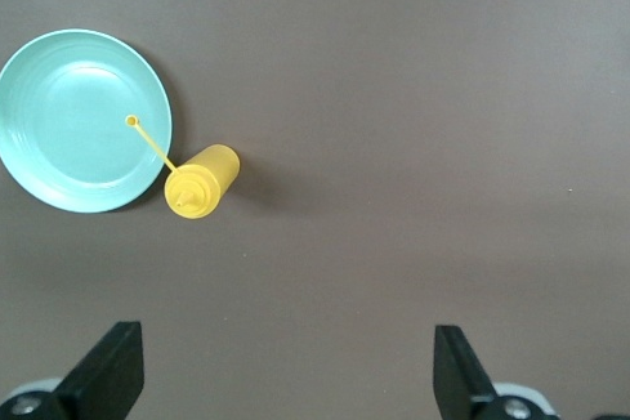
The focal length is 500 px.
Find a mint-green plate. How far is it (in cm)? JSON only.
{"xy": [80, 120], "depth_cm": 55.6}
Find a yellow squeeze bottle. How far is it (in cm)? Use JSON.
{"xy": [204, 183], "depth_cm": 41.4}
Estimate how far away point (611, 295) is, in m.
0.582
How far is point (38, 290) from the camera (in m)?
0.591
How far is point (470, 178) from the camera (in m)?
0.564
